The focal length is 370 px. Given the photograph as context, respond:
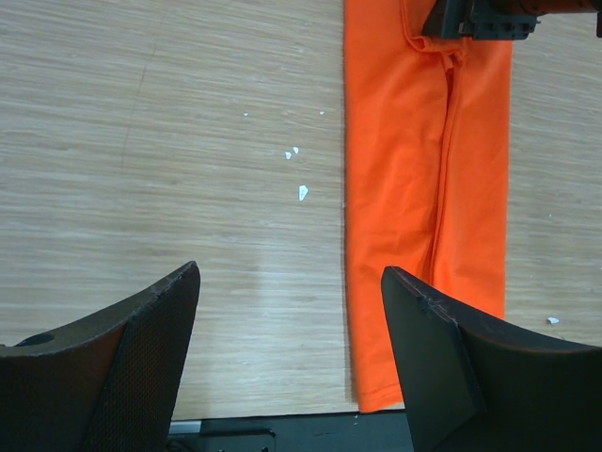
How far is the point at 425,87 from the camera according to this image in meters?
0.42

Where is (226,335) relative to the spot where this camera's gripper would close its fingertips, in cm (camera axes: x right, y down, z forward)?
(-6.9, 8.5, 20.5)

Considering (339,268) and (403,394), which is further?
(339,268)

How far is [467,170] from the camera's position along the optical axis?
42.6cm

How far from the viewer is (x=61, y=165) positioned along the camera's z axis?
0.33m

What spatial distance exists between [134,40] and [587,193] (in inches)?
22.21

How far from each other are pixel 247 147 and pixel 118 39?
0.16 meters

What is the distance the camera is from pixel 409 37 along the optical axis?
415 mm

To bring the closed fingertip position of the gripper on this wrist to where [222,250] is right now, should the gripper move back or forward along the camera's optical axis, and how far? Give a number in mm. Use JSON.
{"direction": "forward", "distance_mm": 210}

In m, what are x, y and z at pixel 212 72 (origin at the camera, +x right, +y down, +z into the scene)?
(-0.091, -0.157, 0.372)

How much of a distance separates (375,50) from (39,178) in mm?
362

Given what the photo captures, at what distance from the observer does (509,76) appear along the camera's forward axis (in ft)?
1.48

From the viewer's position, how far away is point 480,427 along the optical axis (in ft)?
0.24

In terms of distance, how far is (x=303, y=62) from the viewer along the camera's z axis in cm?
39.6

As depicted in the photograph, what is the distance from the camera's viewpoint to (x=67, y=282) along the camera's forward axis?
1.066 ft

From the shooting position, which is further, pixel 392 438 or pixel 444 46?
pixel 444 46

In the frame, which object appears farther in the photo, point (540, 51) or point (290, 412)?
point (540, 51)

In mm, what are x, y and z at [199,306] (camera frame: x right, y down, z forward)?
(-97, 74, 350)

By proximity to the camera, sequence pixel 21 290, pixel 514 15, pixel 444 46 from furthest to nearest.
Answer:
pixel 444 46
pixel 514 15
pixel 21 290

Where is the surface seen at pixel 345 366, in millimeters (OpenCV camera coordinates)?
(45, 143, 380)

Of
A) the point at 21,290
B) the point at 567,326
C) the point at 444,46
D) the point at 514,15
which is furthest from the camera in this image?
the point at 567,326

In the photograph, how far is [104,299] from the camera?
13.03 inches

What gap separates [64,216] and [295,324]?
0.778 feet

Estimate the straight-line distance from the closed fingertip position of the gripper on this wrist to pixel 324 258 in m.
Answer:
0.24

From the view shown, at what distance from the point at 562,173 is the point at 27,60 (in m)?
0.60

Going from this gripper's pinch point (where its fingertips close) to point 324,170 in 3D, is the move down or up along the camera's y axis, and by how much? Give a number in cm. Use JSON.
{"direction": "up", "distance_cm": 7.9}

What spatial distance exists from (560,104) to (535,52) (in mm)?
75
